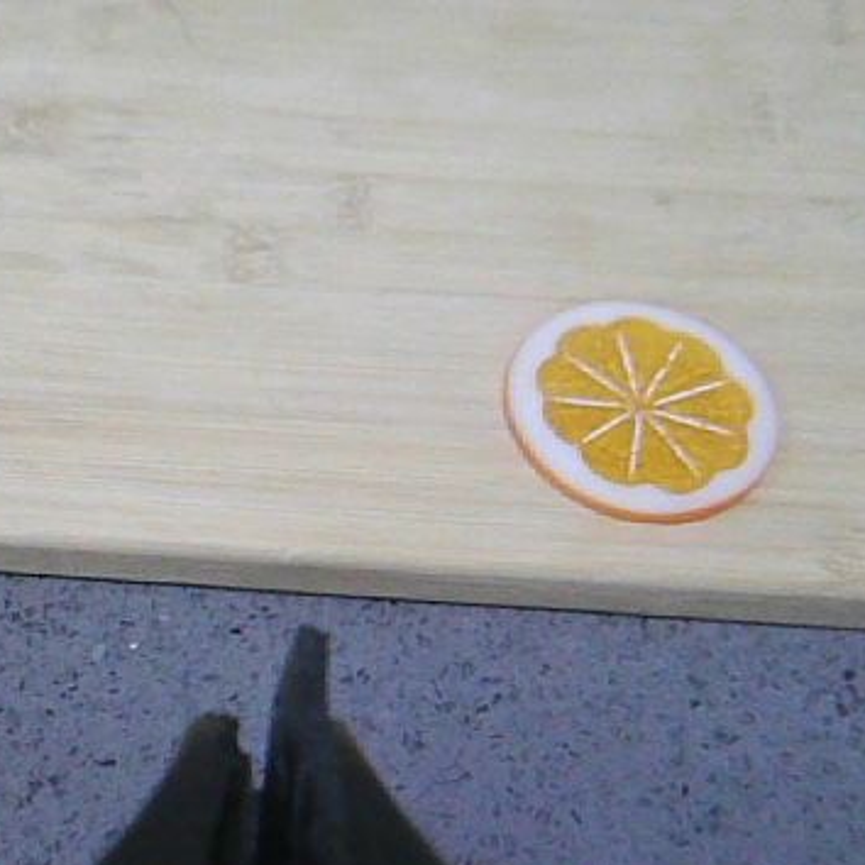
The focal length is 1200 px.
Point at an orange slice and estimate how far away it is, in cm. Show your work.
Position in the image: (638, 409)
Edges: (506, 398), (776, 425)
Span in pixels = sqrt((776 - 506)^2 + (425 - 398)^2) = 271 px
True span: about 5.8 cm
Depth = focal length * true span / span in pixels = 1200 * 5.8 / 271 = 25.7 cm
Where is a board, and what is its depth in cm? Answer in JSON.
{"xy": [172, 287], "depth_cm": 28.2}
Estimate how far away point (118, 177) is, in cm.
29.9
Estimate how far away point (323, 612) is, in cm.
25.7
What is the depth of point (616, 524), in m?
0.250
